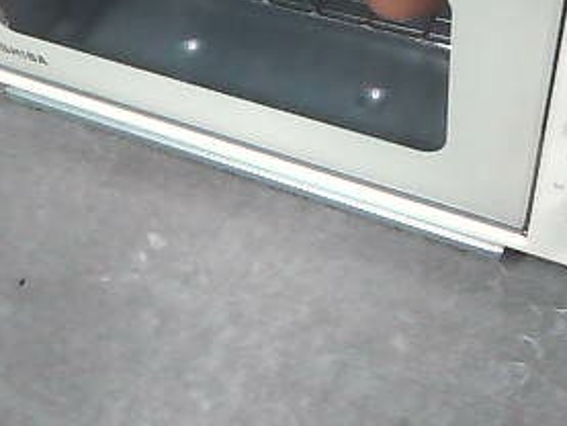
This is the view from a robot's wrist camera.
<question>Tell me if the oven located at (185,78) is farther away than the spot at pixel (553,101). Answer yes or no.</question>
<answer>Yes</answer>
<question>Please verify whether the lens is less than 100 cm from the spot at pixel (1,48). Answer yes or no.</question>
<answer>Yes</answer>
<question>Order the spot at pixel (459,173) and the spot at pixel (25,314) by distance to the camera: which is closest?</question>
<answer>The spot at pixel (459,173)</answer>
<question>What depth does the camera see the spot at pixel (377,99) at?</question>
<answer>43.7 cm</answer>
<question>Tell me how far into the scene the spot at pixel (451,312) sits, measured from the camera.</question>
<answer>40.0 cm</answer>
